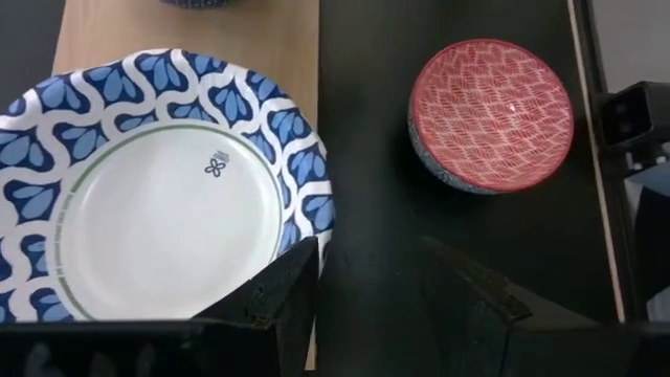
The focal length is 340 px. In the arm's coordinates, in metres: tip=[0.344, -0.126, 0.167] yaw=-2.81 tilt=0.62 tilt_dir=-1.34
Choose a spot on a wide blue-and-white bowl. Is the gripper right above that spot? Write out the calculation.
Wide blue-and-white bowl: pixel (96, 105)
Where the gripper would land: (336, 271)
Error right in the image ≈ -0.141 m
Error up in the image ≈ 0.086 m
Image right, in the arm's axes = (cos(yaw), sin(yaw)) = (cos(-2.81), sin(-2.81)) = (-0.946, -0.326)
Image up, in the arm's axes = (-sin(yaw), cos(yaw)) = (0.326, -0.946)
Move = error right × image right + error up × image up = -0.141 × (-0.946, -0.326) + 0.086 × (0.326, -0.946) = (0.161, -0.035) m
Target = tip + move = (0.344, -0.126) + (0.161, -0.035) = (0.505, -0.161) m
Length of the move = √(0.161² + (-0.035)²) = 0.165 m
Lined up (within 0.02 m)? 0.165 ≥ 0.02, so no
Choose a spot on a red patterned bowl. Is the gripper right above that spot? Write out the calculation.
Red patterned bowl: pixel (492, 127)
Where the gripper would land: (336, 271)
Error right in the image ≈ 0.136 m
Error up in the image ≈ 0.121 m
Image right, in the arm's axes = (cos(yaw), sin(yaw)) = (cos(-2.81), sin(-2.81)) = (-0.946, -0.326)
Image up, in the arm's axes = (-sin(yaw), cos(yaw)) = (0.326, -0.946)
Move = error right × image right + error up × image up = 0.136 × (-0.946, -0.326) + 0.121 × (0.326, -0.946) = (-0.089, -0.159) m
Target = tip + move = (0.344, -0.126) + (-0.089, -0.159) = (0.255, -0.285) m
Length of the move = √((-0.089)² + (-0.159)²) = 0.182 m
Lined up (within 0.02 m)? 0.182 ≥ 0.02, so no
